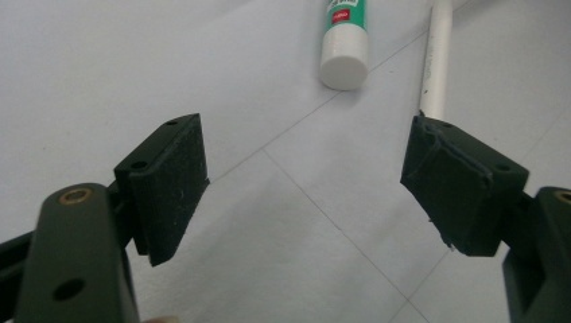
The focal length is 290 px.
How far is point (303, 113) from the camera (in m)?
0.158
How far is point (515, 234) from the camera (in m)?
0.072
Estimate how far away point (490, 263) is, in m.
0.123
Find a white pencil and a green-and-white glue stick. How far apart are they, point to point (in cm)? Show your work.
White pencil: pixel (434, 61), depth ≈ 16.9 cm
Green-and-white glue stick: pixel (345, 37), depth ≈ 15.3 cm
Gap in the image plane ≈ 5.5 cm
Depth gap = 16.9 − 15.3 = 1.6 cm
Distance = √(gap in the image plane² + depth gap²) = √(5.5² + 1.6²) = 5.7 cm
